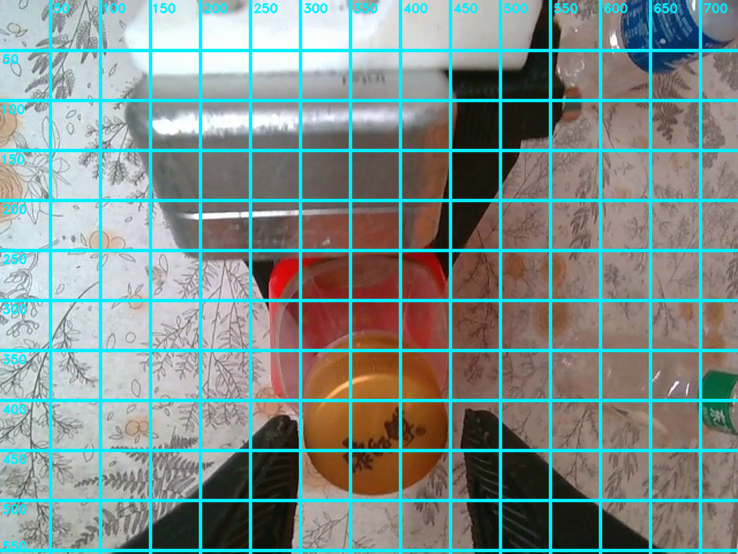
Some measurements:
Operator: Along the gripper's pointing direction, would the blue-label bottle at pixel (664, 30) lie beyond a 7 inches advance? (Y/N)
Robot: Y.
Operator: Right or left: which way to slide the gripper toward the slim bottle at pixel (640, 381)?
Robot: That's right.
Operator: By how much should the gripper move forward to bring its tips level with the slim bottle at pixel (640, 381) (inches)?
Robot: Estimated 6.7 inches.
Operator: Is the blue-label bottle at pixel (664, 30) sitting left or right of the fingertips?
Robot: Right for the blue-label bottle at pixel (664, 30).
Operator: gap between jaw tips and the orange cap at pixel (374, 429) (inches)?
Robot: The fingertips are 0.3 inches from the orange cap at pixel (374, 429).
